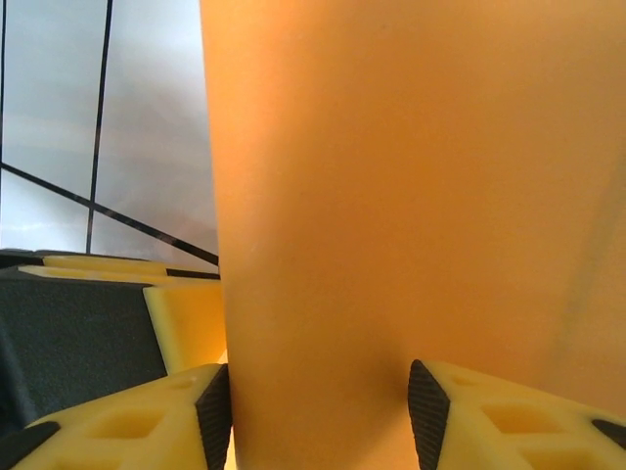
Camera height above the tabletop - 11 cm
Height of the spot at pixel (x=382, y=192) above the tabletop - 3 cm
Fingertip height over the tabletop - 3 cm
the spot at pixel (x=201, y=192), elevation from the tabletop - 0 cm
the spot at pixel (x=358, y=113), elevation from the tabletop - 3 cm
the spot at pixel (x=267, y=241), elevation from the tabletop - 5 cm
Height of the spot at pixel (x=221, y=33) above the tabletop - 5 cm
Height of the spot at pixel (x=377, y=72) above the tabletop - 3 cm
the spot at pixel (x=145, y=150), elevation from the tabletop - 0 cm
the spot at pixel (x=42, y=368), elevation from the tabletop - 7 cm
